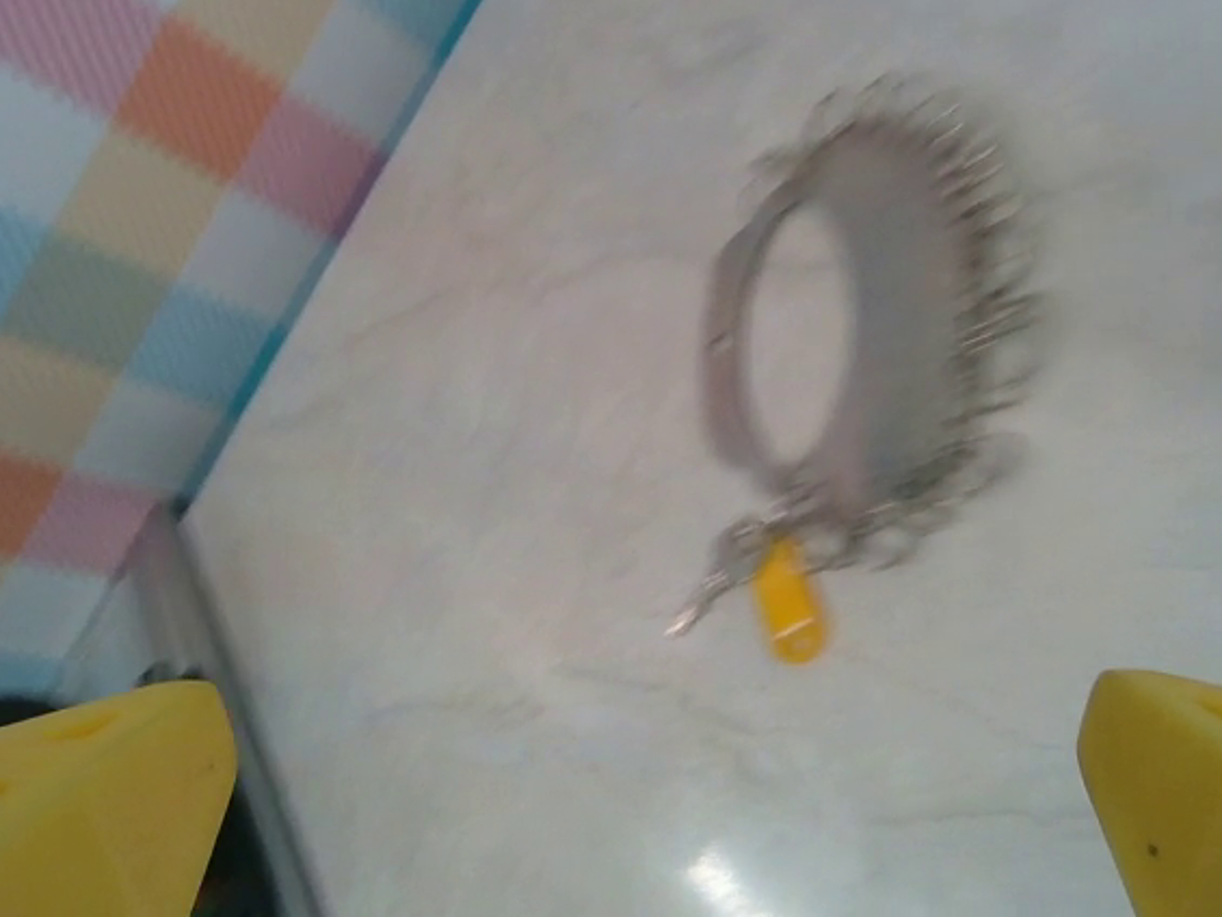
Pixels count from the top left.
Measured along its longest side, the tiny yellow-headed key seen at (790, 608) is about 42 millimetres.
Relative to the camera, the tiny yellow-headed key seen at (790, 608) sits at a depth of 295 millimetres.
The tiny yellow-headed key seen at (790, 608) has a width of 20 millimetres.
